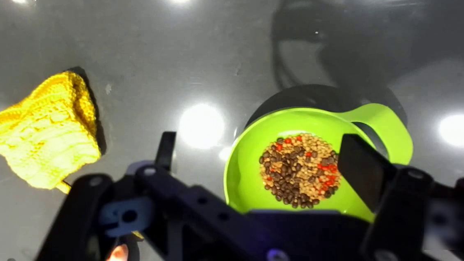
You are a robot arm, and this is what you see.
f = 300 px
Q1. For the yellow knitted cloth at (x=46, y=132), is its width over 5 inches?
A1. yes

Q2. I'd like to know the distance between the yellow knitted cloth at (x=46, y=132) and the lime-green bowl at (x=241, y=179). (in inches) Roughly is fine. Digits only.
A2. 12

